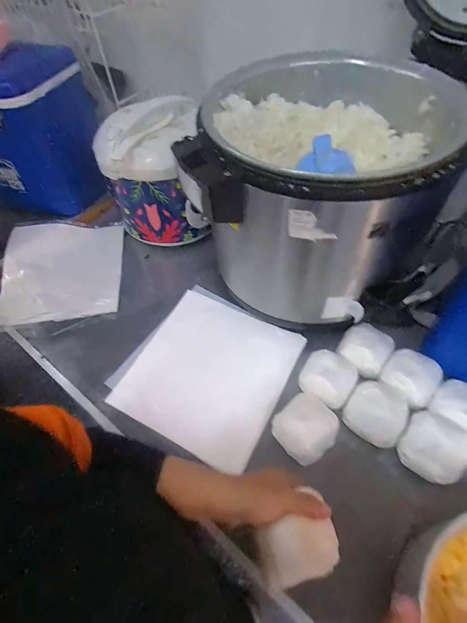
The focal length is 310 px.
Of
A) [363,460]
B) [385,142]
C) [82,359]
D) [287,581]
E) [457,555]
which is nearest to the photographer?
[287,581]

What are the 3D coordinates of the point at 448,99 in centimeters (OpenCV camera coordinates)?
(30.1, -29.7, 43.5)

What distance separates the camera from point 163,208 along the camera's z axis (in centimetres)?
64.4

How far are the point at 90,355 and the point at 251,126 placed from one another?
1.613 feet

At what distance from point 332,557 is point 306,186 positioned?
0.384m

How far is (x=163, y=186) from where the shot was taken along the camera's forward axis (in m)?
0.598

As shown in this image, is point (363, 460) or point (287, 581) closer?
point (287, 581)

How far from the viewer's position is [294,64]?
54.1 centimetres

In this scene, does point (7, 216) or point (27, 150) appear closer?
point (27, 150)

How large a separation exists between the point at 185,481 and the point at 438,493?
357mm

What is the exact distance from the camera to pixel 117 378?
552 mm

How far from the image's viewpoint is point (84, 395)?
1.760ft

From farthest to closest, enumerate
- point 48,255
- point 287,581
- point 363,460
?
point 48,255 > point 363,460 > point 287,581

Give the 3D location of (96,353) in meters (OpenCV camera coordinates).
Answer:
(-0.262, 0.081, 0.594)

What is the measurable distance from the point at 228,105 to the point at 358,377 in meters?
0.471

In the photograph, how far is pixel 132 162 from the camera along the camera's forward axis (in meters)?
0.572

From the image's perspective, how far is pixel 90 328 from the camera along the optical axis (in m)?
0.622

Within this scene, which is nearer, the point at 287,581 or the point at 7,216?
the point at 287,581

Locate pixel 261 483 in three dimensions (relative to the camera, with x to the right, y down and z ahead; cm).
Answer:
(3.1, 18.9, 34.2)

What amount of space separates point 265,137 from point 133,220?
12.92 inches

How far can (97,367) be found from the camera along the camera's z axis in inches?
22.57

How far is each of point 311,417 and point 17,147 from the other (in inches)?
29.80

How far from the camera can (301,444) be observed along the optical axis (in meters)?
0.445
